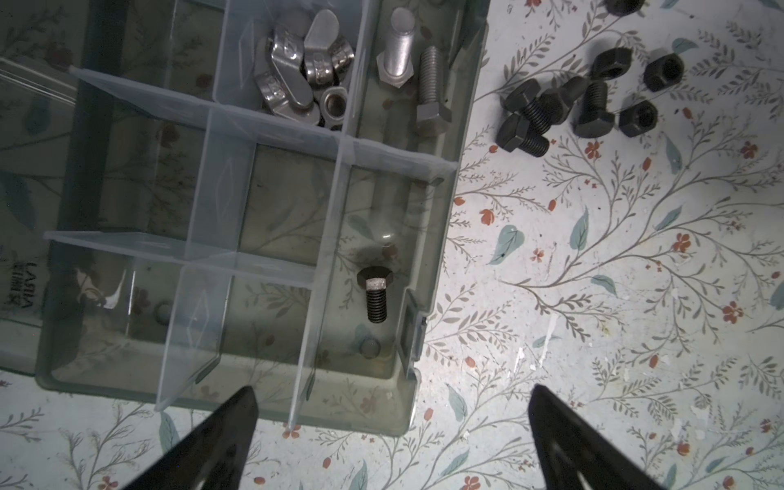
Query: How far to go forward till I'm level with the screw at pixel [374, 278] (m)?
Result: 0.088 m forward.
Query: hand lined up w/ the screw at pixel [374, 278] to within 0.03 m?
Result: Yes
